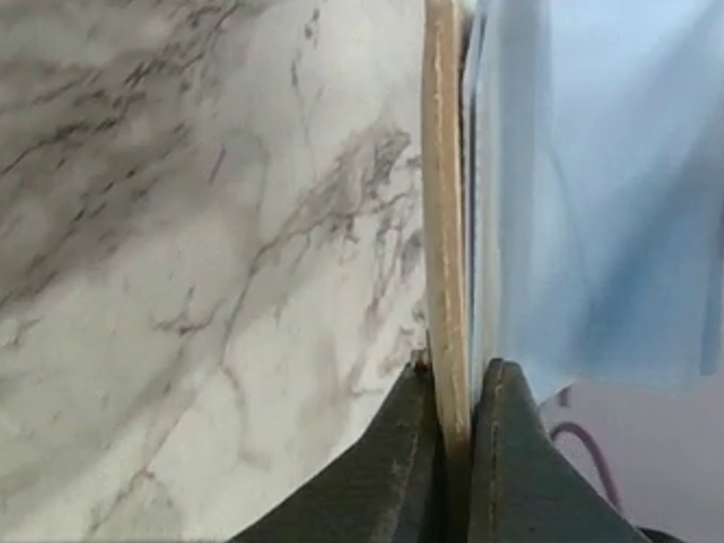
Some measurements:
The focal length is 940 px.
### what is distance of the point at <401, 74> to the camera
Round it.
about 39 centimetres

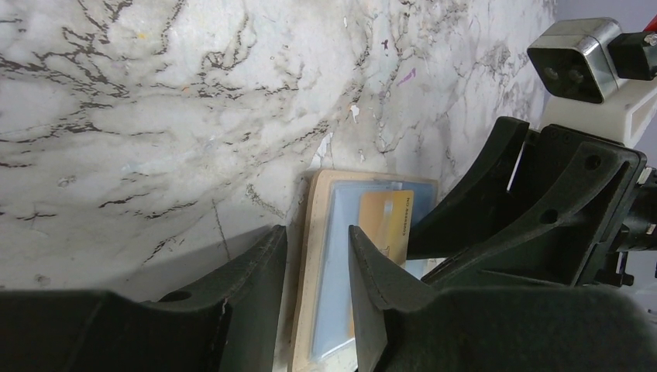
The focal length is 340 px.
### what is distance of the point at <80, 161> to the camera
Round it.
about 9 centimetres

